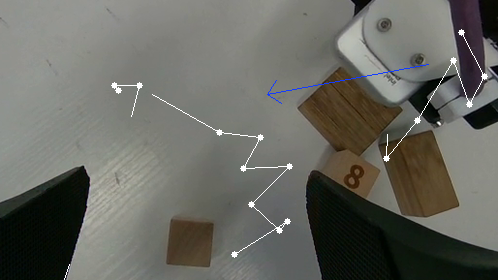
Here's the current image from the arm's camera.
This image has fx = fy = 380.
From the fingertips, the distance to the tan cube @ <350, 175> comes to 166 mm.
